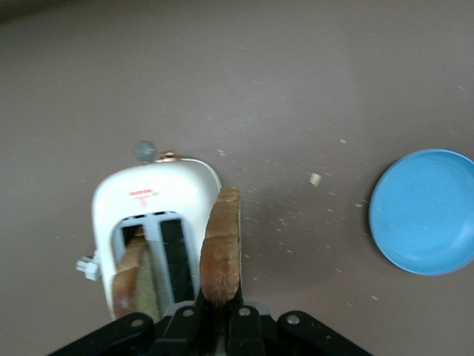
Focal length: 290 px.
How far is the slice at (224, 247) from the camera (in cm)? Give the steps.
Real size: about 1.9 cm
Edge pixels: (202, 247), (240, 247)
Size in the image = 240 - 202 = 38 px
Depth = focal length * real size / size in the image = 290 * 1.9 / 38 = 14.5 cm
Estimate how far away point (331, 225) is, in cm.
46.9
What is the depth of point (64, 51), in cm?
44.0
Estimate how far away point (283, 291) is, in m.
0.48
